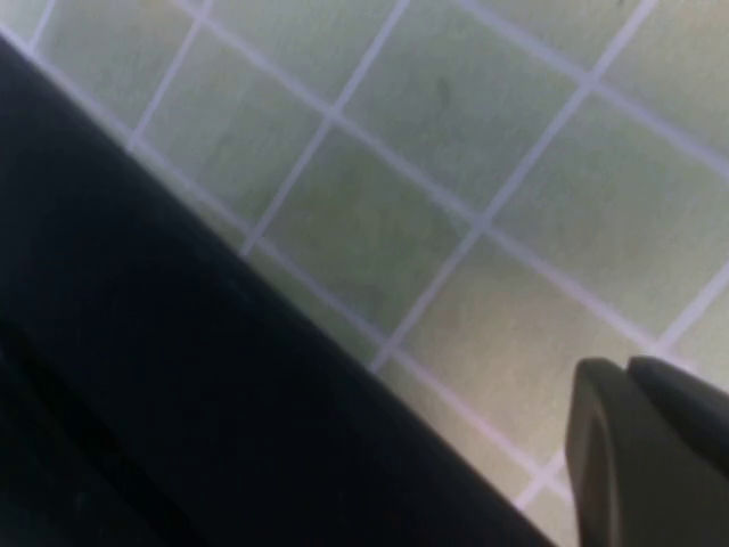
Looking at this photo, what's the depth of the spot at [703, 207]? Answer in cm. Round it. 16 cm.
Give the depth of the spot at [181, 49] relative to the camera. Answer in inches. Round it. 8 in.
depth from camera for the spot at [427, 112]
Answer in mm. 177 mm.
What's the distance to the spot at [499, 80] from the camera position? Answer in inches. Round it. 7 in.
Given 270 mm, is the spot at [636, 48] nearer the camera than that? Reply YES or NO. YES.
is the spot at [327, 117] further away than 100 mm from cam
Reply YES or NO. YES.
